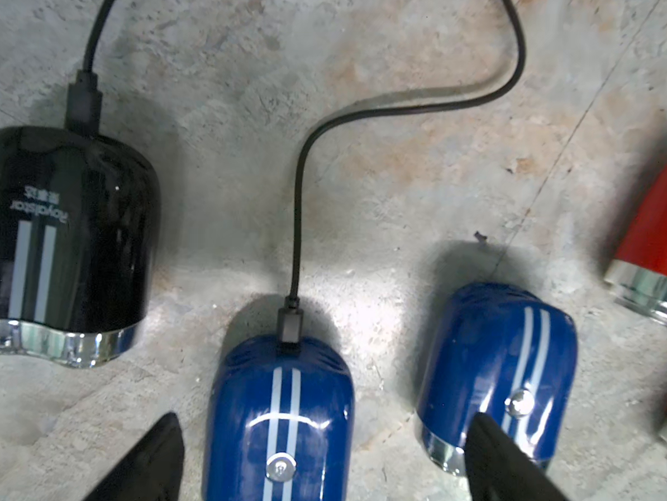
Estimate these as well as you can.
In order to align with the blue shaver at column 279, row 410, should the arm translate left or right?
left
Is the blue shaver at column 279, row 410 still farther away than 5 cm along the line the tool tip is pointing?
Nope
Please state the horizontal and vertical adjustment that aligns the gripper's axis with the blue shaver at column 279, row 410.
Left: 1.5 cm / down: 2.7 cm
